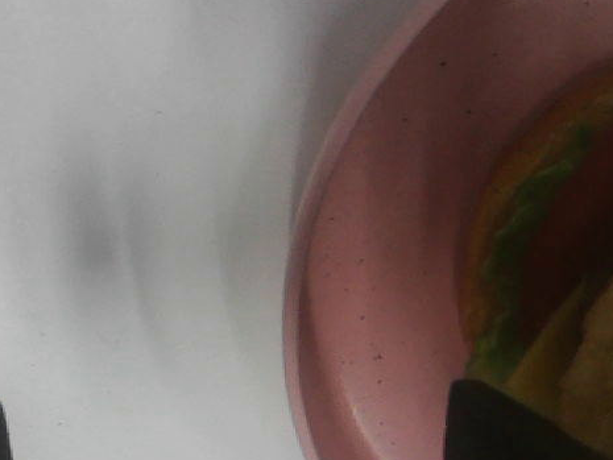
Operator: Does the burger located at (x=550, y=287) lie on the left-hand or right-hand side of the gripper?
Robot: right
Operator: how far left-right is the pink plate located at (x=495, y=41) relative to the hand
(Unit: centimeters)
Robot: 6.6 right
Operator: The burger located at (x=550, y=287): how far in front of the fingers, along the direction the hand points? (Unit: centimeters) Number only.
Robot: 3.7
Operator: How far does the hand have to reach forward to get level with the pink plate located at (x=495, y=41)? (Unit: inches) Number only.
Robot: 2.4
